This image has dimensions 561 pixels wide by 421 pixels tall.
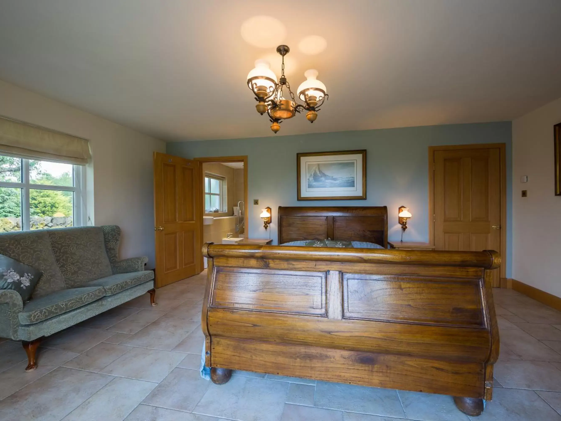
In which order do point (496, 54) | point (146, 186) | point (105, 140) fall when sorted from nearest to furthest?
1. point (496, 54)
2. point (105, 140)
3. point (146, 186)

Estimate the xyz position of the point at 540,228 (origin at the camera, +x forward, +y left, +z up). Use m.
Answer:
(3.11, -3.27, -0.22)

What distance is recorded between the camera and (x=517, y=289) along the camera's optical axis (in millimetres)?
3515

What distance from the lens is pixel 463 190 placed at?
12.1ft

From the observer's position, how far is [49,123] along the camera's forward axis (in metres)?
2.88

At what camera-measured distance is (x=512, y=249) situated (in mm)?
3599

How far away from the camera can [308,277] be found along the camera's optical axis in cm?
150

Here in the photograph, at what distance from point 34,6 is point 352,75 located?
2235 millimetres

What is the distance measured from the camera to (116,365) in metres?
1.96

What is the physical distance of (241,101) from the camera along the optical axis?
290 cm

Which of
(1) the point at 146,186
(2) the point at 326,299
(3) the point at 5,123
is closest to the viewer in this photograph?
(2) the point at 326,299

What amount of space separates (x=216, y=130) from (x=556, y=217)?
455 cm

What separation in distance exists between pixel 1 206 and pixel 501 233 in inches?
238

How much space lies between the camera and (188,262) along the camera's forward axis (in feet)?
14.7

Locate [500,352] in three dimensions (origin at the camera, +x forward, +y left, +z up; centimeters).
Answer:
(200, -176, -114)

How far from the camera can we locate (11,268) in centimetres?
213

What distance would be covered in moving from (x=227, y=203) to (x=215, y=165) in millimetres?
1276

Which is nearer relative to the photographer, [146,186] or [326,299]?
[326,299]

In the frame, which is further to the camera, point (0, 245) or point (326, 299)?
point (0, 245)

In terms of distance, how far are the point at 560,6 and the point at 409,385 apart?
2386mm

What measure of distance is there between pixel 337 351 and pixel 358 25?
204 centimetres

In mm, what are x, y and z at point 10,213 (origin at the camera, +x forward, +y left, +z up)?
(2676, 2749, -27)
